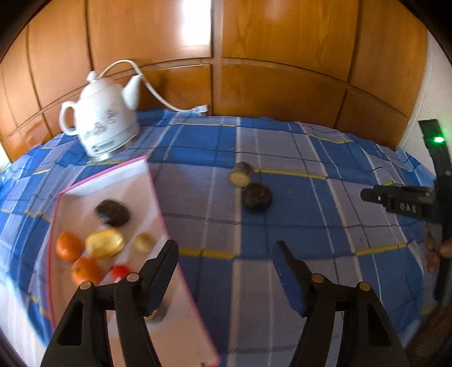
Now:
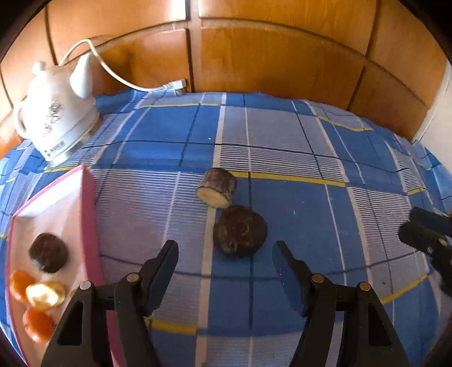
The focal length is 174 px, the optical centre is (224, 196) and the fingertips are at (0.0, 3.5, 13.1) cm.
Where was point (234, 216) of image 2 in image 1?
[254, 187]
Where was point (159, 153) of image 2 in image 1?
[198, 155]
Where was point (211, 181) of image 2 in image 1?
[240, 168]
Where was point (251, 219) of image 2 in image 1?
[264, 189]
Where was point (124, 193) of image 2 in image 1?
[176, 178]
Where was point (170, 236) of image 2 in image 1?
[213, 201]
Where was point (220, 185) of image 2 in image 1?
[245, 170]
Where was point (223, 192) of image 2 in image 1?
[247, 174]
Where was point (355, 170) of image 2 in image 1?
[334, 169]
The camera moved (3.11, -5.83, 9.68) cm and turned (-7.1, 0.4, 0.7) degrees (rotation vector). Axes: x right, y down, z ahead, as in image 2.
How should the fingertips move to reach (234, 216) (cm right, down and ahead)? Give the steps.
Match in image 1: (254, 187)
Lens distortion: small
Without the rotation = (254, 187) rotated by (7.1, -0.4, -0.7) degrees = (253, 165)
Parallax in y = 165 - 216 = -51 px
Pixels from centre = 165 - 196 = -31 px
Depth = (focal length * move down - pixels from centre * move ahead) / parallax = (174 * (-5.83) - (-31) * 9.68) / (-51) = (-1014.42 - (-300.08)) / (-51) = -714.34 / (-51) = 14.0 cm
Right of the camera = (x - centre x) * depth / focal length = (234 - 224) * 14.0 / 174 = 0.8 cm
Down from the camera = (y - centre y) * depth / focal length = (216 - 196) * 14.0 / 174 = 1.6 cm
From the fingertips = (right, down, depth) - fingertips = (0.8, 1.6, 14.0) - (0.0, 3.5, 13.1) = (0.8, -1.9, 0.9) cm
Between the fingers? maybe
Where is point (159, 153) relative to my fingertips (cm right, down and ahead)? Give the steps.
Match in image 1: (198, 155)
Lens distortion: too large to triangulate
Depth: about 20.1 cm
Right of the camera: about -8.1 cm
Down from the camera: about -5.4 cm
From the fingertips = (right, down, depth) - fingertips = (-8.1, -5.4, 20.1) - (0.0, 3.5, 13.1) = (-8.1, -8.9, 7.0) cm
Between the fingers? no
